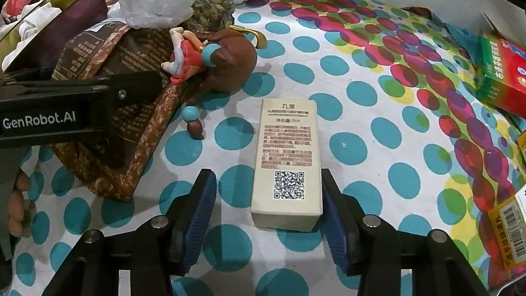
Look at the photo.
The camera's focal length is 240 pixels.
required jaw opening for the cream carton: 2.8 centimetres
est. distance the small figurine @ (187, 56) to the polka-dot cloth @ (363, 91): 12.5 centimetres
